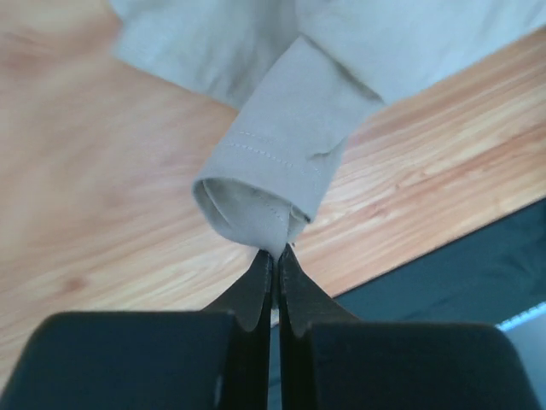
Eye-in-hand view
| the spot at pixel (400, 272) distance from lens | 30.8cm. |
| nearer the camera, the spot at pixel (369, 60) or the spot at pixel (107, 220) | The spot at pixel (369, 60). |
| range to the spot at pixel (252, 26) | 22.1cm. |
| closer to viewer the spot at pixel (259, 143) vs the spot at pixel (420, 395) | The spot at pixel (420, 395). |
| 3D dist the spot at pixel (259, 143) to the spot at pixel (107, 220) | 16.5cm. |
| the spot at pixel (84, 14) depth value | 20.8cm. |
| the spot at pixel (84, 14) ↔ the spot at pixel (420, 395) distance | 26.4cm. |
